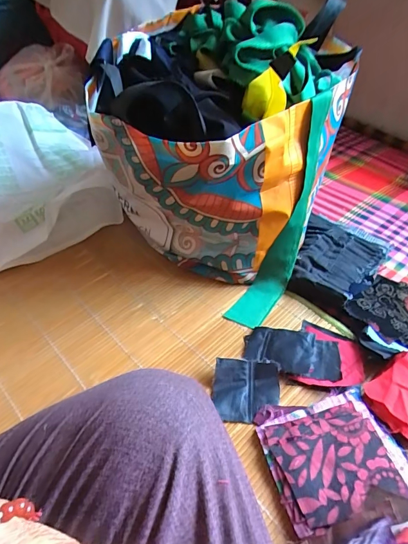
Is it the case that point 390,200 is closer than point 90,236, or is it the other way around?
point 90,236

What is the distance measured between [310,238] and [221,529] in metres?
0.454

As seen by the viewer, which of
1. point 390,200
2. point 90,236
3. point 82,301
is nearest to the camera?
point 82,301

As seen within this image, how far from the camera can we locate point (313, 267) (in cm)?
55.6

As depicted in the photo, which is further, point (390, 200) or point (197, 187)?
point (390, 200)

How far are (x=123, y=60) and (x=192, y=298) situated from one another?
1.080 ft

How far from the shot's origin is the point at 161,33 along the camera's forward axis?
0.531m

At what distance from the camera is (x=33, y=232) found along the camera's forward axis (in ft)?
1.976

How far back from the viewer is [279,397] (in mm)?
415

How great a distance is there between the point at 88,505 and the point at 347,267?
46.5 cm

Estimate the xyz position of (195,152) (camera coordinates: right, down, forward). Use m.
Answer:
(-0.009, -0.123, 0.376)

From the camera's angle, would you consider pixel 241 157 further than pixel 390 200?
No

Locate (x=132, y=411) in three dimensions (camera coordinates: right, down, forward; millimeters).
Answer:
(-48, 94, 251)

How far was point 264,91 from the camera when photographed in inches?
16.94

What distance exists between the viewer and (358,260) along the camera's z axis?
0.579m

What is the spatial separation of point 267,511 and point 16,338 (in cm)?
36.5

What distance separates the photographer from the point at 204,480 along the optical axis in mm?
238

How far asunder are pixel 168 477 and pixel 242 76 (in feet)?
1.368

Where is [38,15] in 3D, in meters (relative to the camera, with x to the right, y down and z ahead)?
(-0.391, -0.608, 0.866)

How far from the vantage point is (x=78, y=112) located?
0.801 m

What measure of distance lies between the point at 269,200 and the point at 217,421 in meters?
0.281

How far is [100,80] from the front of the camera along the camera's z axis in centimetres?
42.8

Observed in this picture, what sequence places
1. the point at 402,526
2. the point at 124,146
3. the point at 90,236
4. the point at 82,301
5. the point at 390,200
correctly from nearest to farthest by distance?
1. the point at 402,526
2. the point at 124,146
3. the point at 82,301
4. the point at 90,236
5. the point at 390,200
